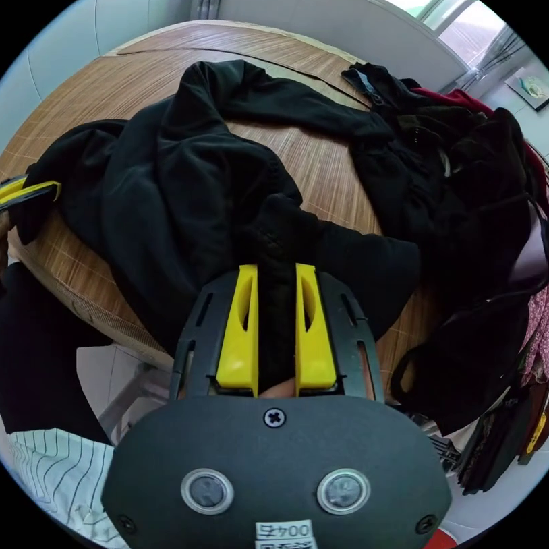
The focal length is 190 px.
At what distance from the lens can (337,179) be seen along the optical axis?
11.51 inches

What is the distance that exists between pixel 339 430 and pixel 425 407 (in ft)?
1.202

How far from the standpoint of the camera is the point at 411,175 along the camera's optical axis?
0.308 m

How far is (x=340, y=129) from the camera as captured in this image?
0.308 m

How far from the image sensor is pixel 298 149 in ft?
0.934

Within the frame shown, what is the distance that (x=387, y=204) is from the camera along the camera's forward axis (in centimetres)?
28.4

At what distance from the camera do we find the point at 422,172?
0.315 meters

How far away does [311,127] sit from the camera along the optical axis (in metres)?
0.302

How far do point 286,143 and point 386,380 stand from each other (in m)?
0.422

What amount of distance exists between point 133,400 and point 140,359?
0.250 metres

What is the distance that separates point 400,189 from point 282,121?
0.255 meters

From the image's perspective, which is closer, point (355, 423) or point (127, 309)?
point (355, 423)

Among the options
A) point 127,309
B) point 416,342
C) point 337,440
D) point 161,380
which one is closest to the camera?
point 337,440

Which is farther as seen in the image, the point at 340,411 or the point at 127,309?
the point at 127,309

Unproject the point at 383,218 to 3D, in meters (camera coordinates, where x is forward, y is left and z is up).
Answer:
(0.288, -0.190, 0.099)

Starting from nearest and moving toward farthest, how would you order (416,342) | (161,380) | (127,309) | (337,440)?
(337,440) < (127,309) < (416,342) < (161,380)

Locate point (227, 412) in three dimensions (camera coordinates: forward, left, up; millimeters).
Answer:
(46, 14, -40)

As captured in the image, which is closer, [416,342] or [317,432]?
[317,432]

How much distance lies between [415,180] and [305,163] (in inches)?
9.92

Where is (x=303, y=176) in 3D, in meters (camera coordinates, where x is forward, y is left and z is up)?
(0.273, -0.046, 0.155)

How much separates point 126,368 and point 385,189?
1042 mm

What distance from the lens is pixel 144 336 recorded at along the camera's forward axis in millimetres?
175

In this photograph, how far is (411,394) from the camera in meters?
0.230
